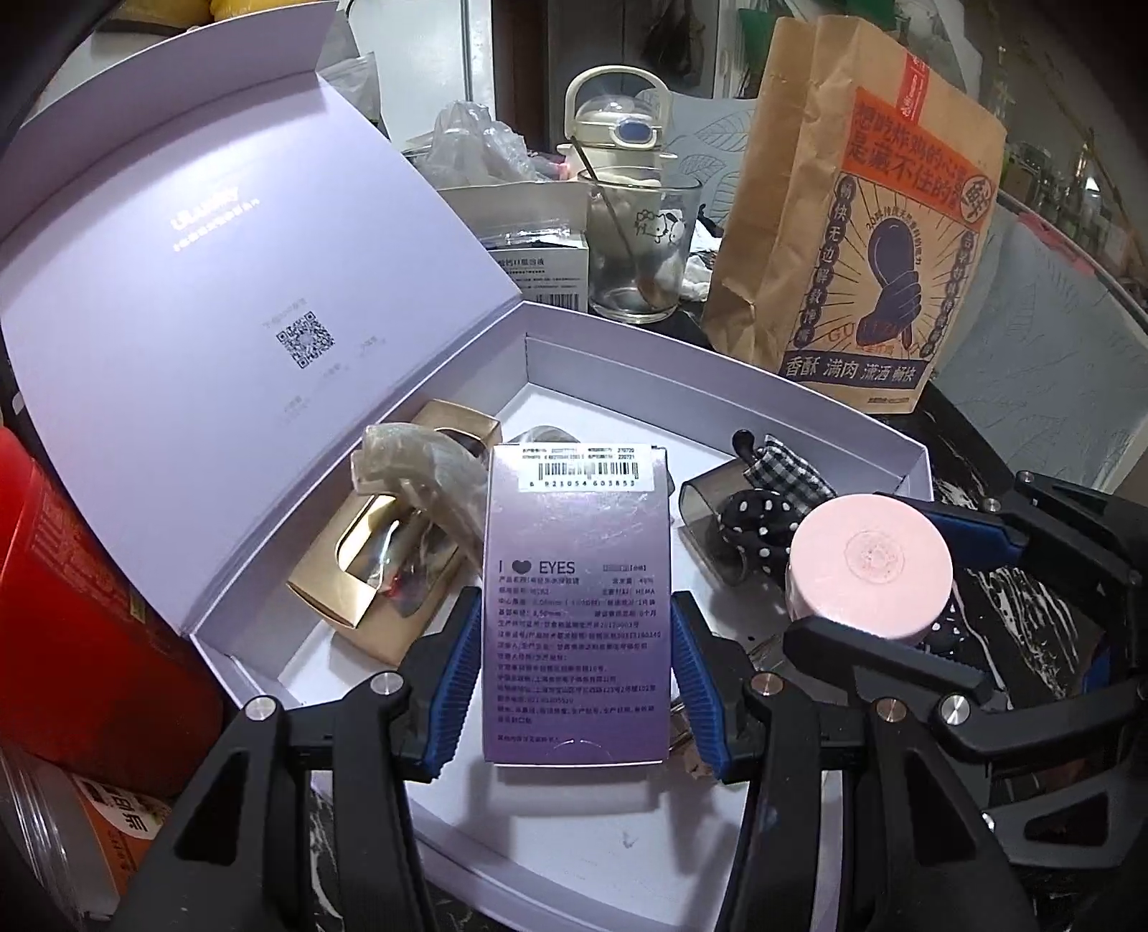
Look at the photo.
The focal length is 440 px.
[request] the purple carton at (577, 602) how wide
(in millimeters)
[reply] About 49 mm across.
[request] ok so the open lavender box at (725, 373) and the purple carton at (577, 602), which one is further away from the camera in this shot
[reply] That would be the open lavender box.
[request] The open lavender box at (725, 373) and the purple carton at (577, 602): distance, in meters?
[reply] It comes to 0.138 m.
